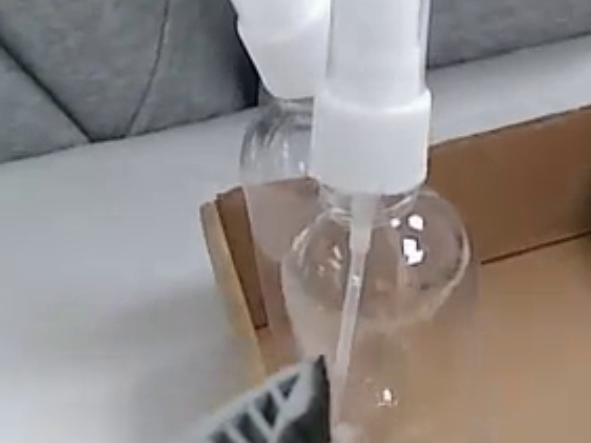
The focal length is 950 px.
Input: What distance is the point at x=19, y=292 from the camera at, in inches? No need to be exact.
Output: It's roughly 16 in from the lens.
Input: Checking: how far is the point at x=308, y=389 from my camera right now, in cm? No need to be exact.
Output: 12 cm, roughly.
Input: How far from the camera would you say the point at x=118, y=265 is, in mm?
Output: Roughly 401 mm.
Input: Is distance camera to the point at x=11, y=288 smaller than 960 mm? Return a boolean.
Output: true
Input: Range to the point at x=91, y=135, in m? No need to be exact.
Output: 0.51 m.
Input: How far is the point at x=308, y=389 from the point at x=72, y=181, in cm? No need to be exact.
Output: Close to 36 cm.
